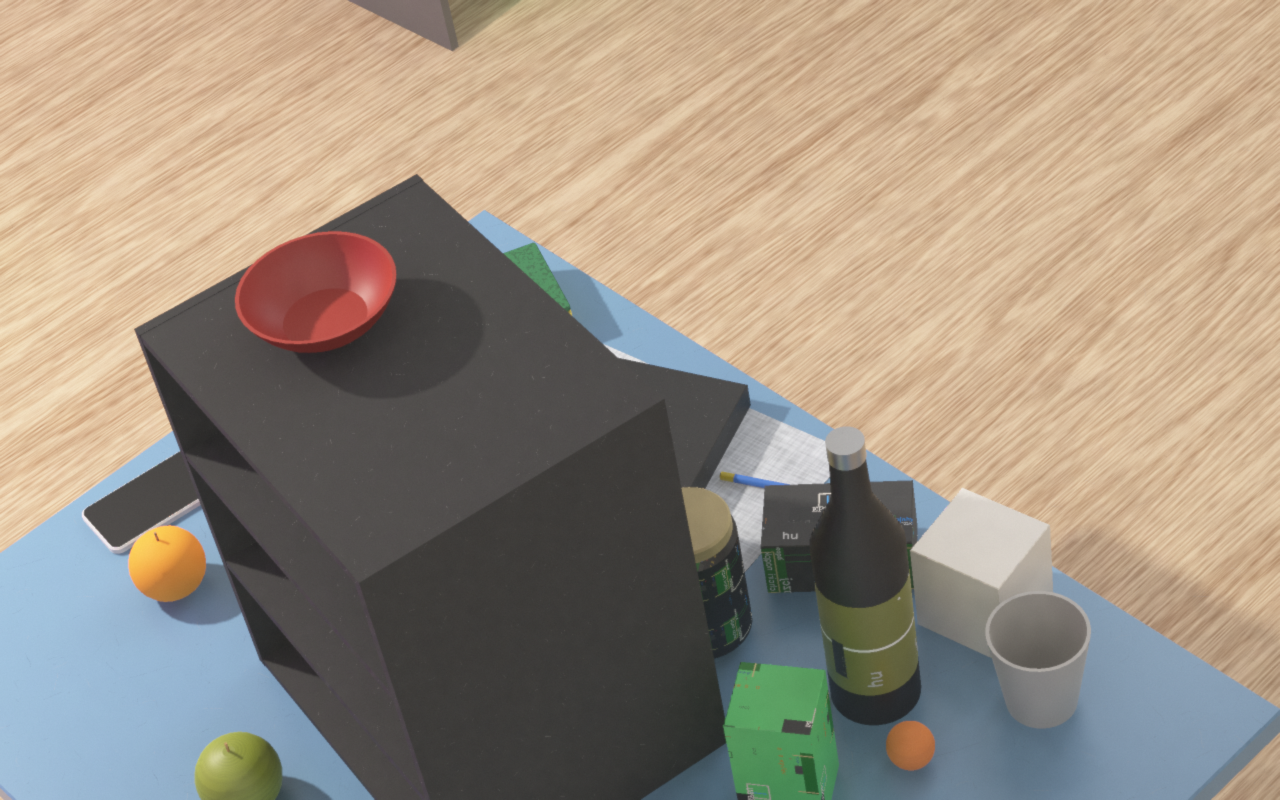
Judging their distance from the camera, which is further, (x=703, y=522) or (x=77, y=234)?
(x=77, y=234)

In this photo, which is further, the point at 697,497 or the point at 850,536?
the point at 697,497

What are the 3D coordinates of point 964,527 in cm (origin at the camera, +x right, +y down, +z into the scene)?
(26.9, 10.6, 220.4)

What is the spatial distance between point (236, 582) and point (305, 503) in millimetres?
382

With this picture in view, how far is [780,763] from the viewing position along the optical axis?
207.5 cm

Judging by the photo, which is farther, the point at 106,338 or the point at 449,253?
the point at 106,338

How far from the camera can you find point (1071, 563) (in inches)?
121.37

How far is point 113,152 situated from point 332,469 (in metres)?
2.09

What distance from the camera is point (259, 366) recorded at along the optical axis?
2.00 m

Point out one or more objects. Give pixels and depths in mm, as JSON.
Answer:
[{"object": "box", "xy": [781, 734], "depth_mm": 2048}, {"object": "phone", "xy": [143, 504], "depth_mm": 2483}]

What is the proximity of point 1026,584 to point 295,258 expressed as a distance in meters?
0.66

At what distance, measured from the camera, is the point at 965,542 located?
7.192 feet

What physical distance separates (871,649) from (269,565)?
507 millimetres

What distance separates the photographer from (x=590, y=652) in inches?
79.83

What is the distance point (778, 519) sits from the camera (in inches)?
89.97

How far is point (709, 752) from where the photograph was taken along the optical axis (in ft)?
7.20

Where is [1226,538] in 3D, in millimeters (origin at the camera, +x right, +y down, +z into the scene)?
(679, 160, 3077)

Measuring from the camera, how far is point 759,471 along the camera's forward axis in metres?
2.41
